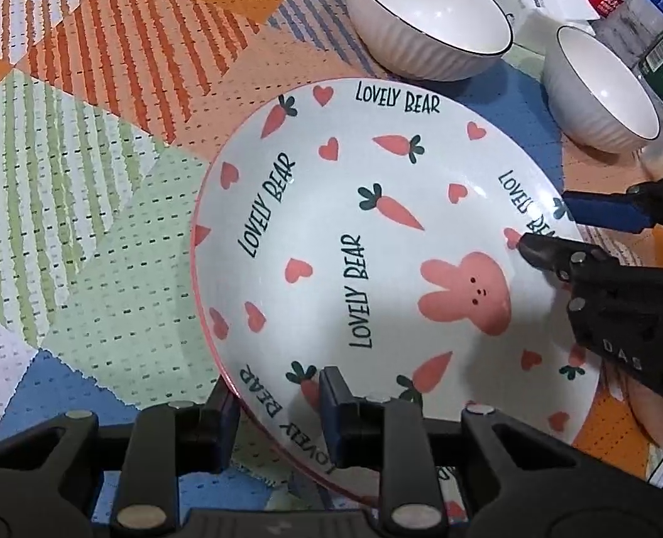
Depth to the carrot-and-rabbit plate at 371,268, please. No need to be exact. about 20 centimetres
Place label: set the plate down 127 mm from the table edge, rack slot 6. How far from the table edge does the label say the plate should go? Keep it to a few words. 127 mm
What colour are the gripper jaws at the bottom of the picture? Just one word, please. Black
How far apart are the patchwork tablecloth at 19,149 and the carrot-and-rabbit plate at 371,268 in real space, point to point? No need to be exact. about 19 centimetres
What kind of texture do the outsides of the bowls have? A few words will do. Vertical ridges
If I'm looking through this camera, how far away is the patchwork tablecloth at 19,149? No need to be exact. about 20 centimetres
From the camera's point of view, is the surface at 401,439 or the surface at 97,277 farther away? the surface at 97,277
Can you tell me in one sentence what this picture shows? Black gripper jaws are at the edge of a decorated plate on a colourful patchwork tablecloth, with two bowls nearby.
